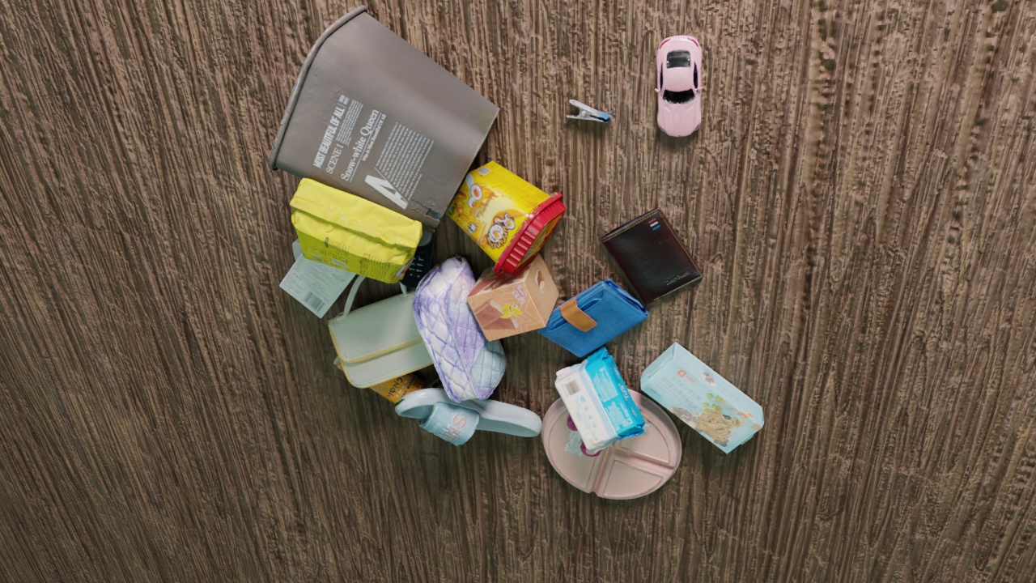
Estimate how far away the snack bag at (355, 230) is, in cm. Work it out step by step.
Edges: (289, 205), (415, 251)
Physical size across the line of sight ~ 17.6 cm
Size in the image = sqrt((415 - 289)**2 + (251 - 205)**2) = 134 px
Focal length ~ 740 px
Depth = focal length * physical size / size in the image = 740 * 17.6 / 134 = 97.2 cm
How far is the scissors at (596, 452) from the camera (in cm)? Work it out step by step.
Edges: (567, 419), (645, 431)
Physical size across the line of sight ~ 12.4 cm
Size in the image = sqrt((645 - 567)**2 + (431 - 419)**2) = 79 px
Depth = focal length * physical size / size in the image = 740 * 12.4 / 79 = 116.2 cm
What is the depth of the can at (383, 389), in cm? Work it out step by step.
Edges: (334, 364), (423, 385)
Physical size across the line of sight ~ 15.1 cm
Size in the image = sqrt((423 - 334)**2 + (385 - 364)**2) = 91 px
Depth = focal length * physical size / size in the image = 740 * 15.1 / 91 = 122.8 cm
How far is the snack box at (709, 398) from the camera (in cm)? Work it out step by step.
Edges: (653, 361), (752, 436)
Physical size across the line of sight ~ 18.3 cm
Size in the image = sqrt((752 - 653)**2 + (436 - 361)**2) = 124 px
Depth = focal length * physical size / size in the image = 740 * 18.3 / 124 = 109.2 cm
